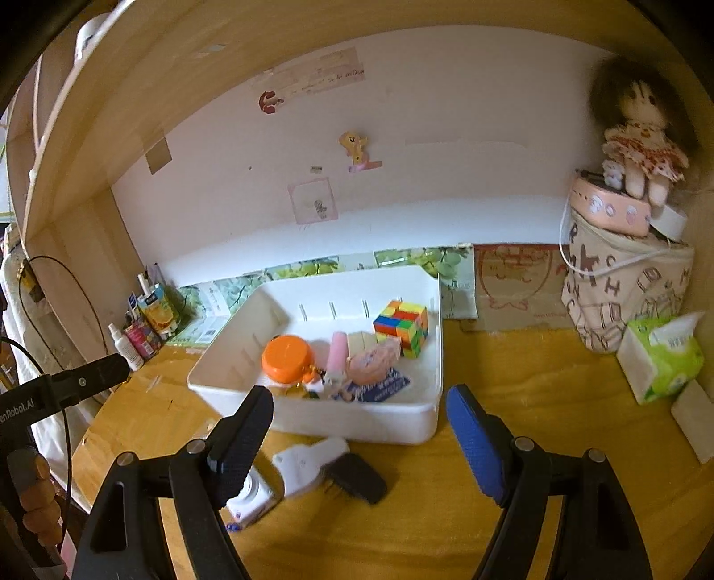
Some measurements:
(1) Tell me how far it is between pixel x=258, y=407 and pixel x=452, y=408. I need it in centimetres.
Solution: 7.8 centimetres
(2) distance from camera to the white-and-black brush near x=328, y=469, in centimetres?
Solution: 24.4 centimetres
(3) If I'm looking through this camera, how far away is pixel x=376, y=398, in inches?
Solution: 11.4 inches
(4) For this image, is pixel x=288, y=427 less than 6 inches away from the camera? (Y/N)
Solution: N
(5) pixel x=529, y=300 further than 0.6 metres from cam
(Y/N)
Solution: N
